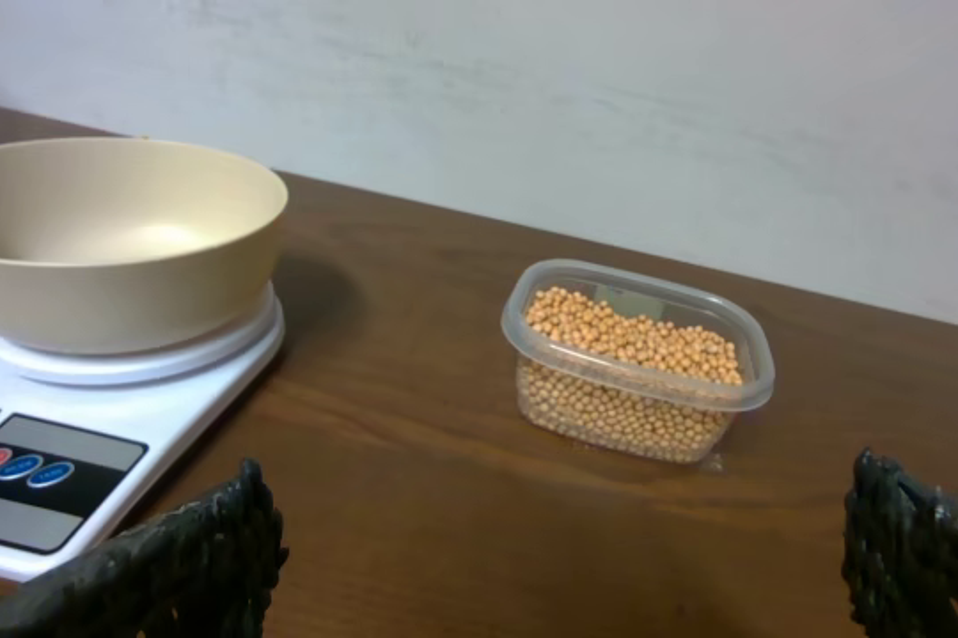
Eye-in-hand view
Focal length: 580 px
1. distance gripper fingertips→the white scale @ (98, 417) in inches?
11.0 inches
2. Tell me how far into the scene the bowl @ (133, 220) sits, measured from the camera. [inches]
14.2 inches
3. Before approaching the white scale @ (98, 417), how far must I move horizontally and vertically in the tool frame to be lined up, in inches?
8.6 inches to the left, 3.4 inches down
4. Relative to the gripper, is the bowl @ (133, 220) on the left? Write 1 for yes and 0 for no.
1
